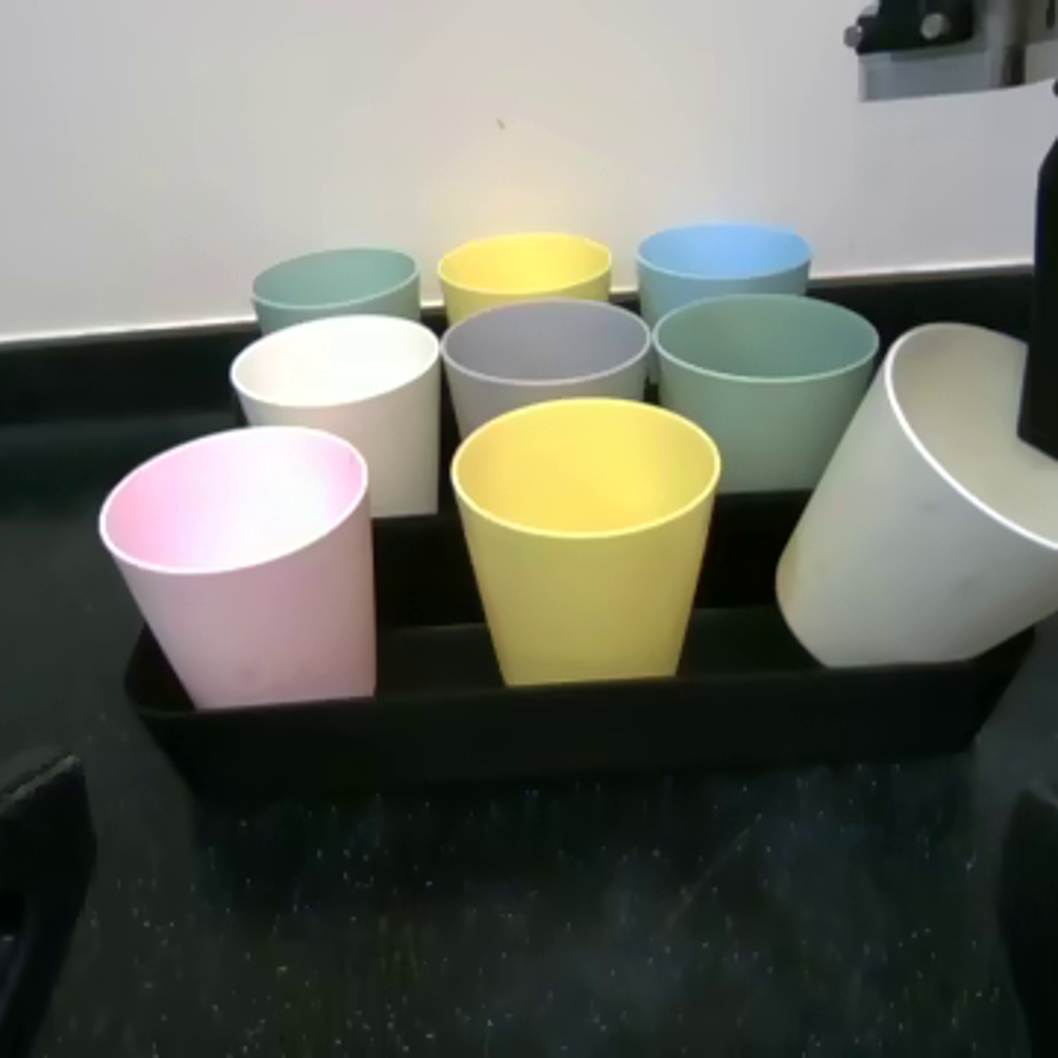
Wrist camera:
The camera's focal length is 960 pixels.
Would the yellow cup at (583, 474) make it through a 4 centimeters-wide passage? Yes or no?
no
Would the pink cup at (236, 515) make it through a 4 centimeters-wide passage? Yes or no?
no
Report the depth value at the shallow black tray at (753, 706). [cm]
The shallow black tray at (753, 706) sits about 27.7 centimeters away.
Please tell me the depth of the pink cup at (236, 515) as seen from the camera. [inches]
Close to 12.6 inches.
